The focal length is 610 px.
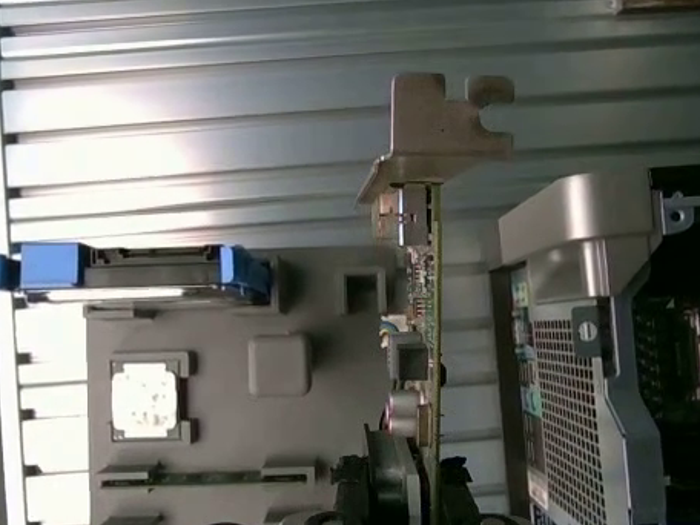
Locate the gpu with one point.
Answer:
(427, 341)

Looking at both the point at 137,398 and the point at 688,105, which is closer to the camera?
the point at 137,398

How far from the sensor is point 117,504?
1.347 feet

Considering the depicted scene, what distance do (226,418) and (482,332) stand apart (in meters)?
0.19

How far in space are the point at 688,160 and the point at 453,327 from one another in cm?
21.5

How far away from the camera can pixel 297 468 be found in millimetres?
391

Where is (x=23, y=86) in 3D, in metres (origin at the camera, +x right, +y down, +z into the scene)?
(-0.240, -0.129, 0.452)

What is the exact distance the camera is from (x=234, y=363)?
42.3cm

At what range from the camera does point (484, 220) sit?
17.34 inches

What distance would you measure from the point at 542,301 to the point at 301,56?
24.9cm

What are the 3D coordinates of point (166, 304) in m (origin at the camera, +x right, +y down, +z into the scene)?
(-0.108, 0.025, 0.356)

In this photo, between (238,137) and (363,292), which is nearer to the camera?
(363,292)

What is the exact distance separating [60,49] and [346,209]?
0.24 meters

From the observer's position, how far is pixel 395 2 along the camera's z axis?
45.8cm

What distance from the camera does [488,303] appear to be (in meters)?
0.43

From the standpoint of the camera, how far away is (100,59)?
1.487 ft

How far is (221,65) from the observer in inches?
17.81

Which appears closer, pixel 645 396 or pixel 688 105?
pixel 645 396
